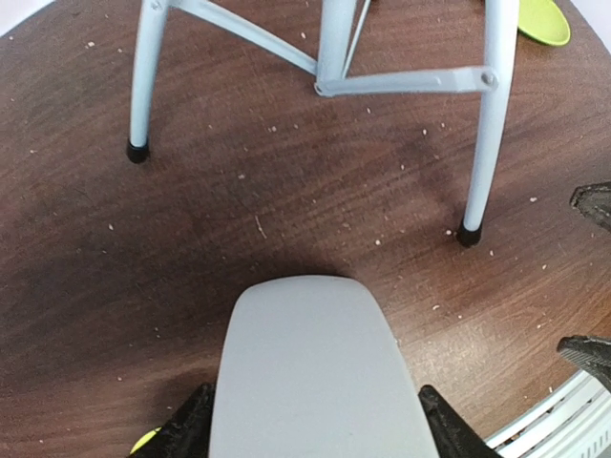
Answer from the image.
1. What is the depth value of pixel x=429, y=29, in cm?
28.5
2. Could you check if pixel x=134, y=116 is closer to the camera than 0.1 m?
no
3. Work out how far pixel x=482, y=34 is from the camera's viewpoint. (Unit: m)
0.290
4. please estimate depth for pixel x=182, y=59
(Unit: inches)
10.4
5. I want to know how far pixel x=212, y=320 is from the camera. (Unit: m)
0.227
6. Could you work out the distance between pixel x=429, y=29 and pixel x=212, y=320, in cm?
35.7
